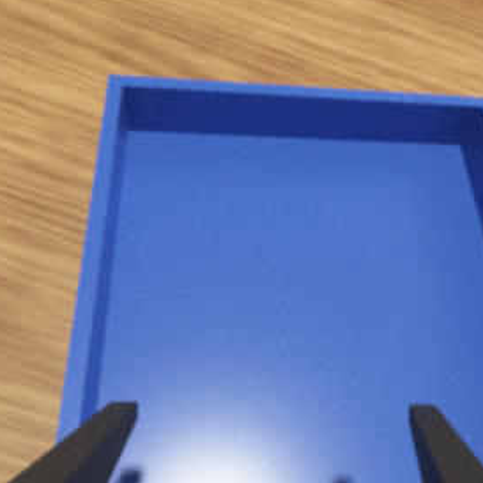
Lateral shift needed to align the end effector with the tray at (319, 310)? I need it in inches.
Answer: 0.4 right
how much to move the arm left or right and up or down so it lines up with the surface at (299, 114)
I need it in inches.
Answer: 0.1 right and 2.7 up
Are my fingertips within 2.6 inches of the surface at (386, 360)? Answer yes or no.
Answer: no
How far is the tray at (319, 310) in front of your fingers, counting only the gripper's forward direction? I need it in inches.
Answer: 4.0
